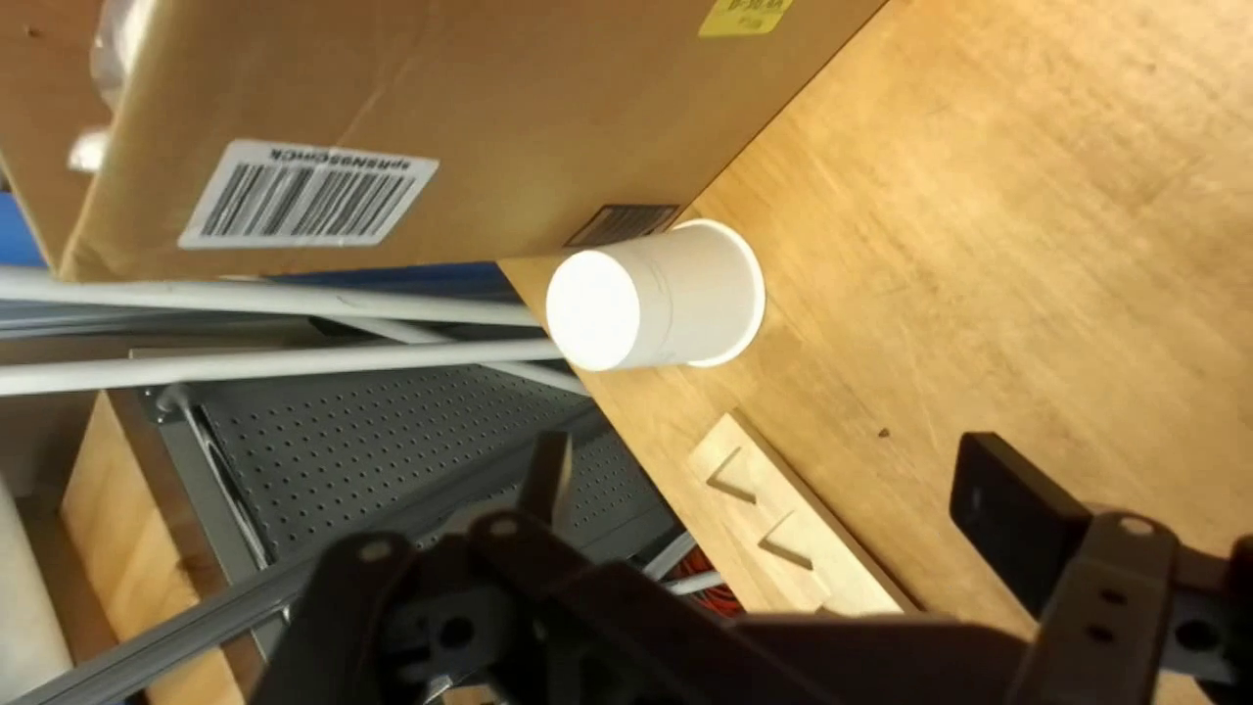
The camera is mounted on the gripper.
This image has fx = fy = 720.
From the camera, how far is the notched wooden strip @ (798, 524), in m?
0.417 m

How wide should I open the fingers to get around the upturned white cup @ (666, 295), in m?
0.071 m

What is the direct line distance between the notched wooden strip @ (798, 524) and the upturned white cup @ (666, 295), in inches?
6.4 in

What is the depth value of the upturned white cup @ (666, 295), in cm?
35.9 cm

